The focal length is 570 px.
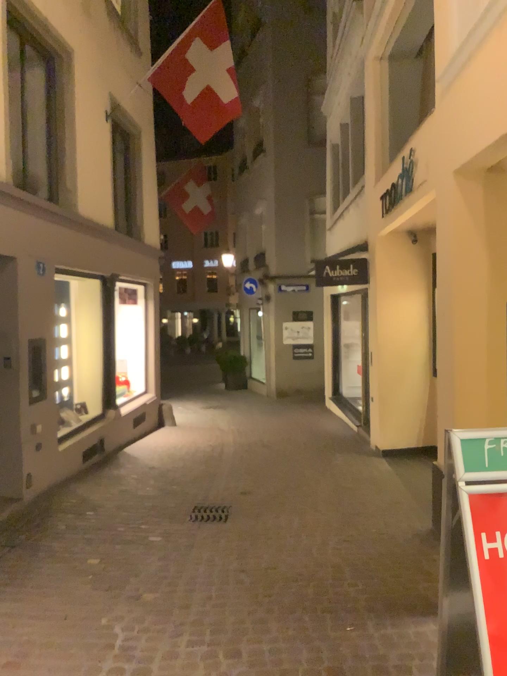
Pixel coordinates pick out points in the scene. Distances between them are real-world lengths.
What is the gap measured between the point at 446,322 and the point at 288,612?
231cm

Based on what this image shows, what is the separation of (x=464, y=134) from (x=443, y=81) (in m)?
0.77

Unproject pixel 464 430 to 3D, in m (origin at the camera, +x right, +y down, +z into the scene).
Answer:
(0.80, 0.37, 2.13)

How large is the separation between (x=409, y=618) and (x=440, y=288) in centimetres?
228

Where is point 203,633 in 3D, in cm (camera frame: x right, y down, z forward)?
(-26, 162, 304)

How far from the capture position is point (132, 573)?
380cm

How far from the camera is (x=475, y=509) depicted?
2029 mm

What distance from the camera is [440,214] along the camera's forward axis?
4.19 metres

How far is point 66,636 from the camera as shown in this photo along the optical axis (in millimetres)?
3014

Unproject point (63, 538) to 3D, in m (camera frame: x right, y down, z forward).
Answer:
(-1.48, 1.62, 4.43)

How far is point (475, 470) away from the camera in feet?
6.70

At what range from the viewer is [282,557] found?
4.02 meters

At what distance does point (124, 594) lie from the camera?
349 cm

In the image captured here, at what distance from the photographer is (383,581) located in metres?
3.56

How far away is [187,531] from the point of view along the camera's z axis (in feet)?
15.1
